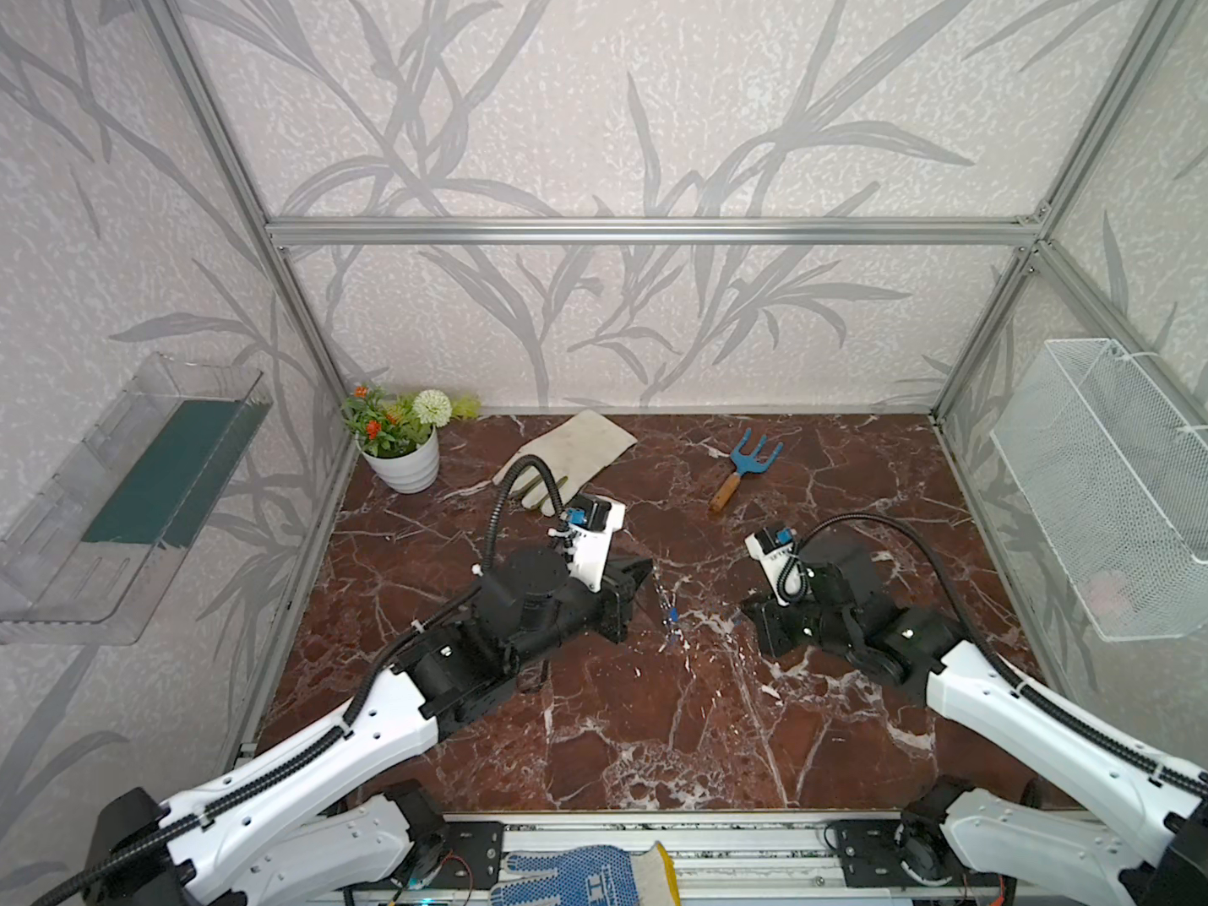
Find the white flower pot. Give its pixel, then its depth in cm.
(416, 470), 105.9 cm
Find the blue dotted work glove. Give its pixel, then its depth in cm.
(613, 896), 72.1 cm
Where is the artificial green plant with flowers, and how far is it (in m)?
(379, 431), 0.995 m
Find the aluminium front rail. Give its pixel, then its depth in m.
(757, 896), 0.731 m
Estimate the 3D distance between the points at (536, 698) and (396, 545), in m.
0.366
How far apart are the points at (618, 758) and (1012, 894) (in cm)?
48.0
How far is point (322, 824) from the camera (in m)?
0.572
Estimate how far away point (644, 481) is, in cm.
113.8
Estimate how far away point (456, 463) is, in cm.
116.8
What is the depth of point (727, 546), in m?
1.044
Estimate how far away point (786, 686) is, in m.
0.892
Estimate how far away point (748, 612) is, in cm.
80.1
